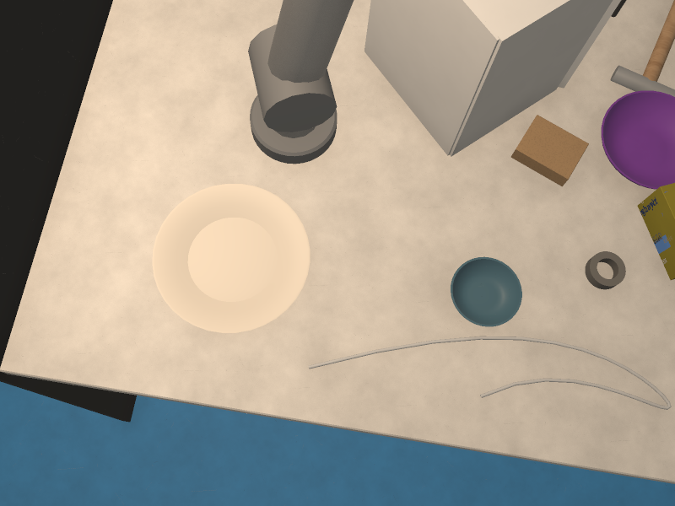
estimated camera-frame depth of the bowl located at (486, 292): 1032 mm
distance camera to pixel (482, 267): 1034 mm
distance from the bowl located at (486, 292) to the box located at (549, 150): 244 mm
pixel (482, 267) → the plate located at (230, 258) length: 369 mm
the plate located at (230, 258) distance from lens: 1032 mm
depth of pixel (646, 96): 1113 mm
